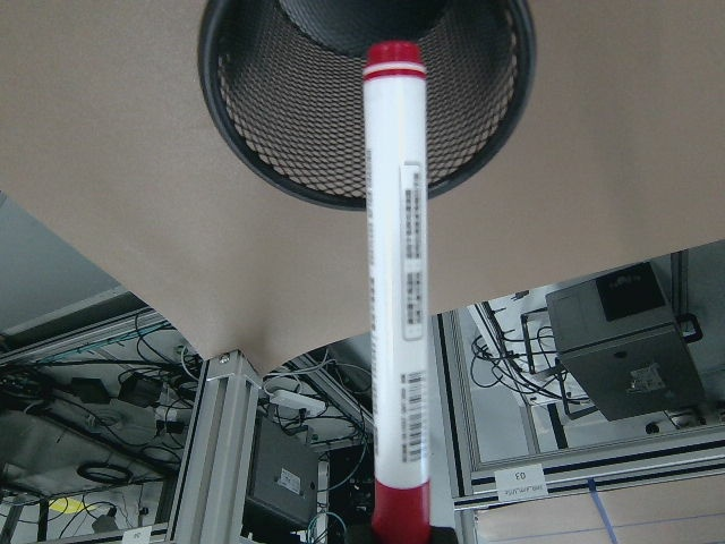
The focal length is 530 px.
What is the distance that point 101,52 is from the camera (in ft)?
0.799

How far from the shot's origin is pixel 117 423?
2.199 meters

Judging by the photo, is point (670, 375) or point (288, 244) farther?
point (670, 375)

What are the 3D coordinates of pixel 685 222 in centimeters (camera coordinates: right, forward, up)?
(20.6, 33.3, 3.3)

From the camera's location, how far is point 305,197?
0.179 m

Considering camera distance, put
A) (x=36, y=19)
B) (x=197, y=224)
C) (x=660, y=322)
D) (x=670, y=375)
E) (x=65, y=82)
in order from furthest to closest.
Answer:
1. (x=670, y=375)
2. (x=660, y=322)
3. (x=197, y=224)
4. (x=65, y=82)
5. (x=36, y=19)

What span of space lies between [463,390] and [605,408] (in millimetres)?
832

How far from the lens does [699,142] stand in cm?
28.6

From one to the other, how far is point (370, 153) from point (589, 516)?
102.5 centimetres

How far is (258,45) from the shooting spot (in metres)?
0.192

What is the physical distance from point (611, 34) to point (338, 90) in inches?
5.10

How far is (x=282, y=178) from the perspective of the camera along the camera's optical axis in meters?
0.174

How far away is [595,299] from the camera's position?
4.879ft

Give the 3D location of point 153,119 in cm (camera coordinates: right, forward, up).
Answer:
(-10.8, 27.2, 8.0)

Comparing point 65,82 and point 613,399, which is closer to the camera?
point 65,82

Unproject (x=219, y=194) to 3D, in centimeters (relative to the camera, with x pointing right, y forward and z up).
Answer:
(-8.5, 31.2, 4.7)

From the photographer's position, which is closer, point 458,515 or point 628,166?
point 628,166

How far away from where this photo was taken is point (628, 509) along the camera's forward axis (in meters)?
0.900

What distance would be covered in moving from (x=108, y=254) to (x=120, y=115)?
0.115 metres

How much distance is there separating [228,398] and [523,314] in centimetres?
138.7

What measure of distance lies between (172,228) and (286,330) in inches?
5.05

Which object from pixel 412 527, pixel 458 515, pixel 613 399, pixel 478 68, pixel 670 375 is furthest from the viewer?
pixel 613 399

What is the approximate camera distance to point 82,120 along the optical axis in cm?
27.2
